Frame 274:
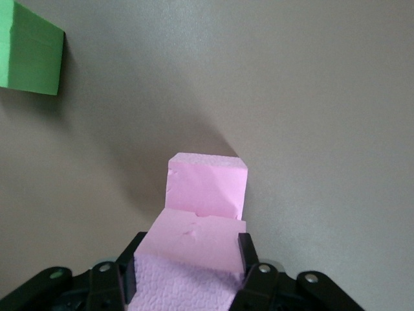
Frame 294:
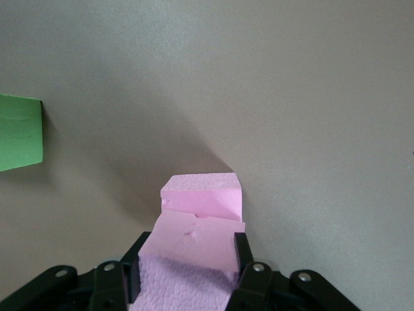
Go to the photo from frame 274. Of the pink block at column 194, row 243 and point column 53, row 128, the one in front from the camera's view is the pink block at column 194, row 243.
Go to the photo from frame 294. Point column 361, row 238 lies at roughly 25.0 cm from the camera.
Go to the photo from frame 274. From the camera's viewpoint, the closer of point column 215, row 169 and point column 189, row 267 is point column 189, row 267.
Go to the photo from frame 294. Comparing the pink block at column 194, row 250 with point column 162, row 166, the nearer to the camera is the pink block at column 194, row 250.
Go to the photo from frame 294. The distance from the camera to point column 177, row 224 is 16.8 cm.
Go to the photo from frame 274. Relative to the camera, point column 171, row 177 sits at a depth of 18.8 cm.
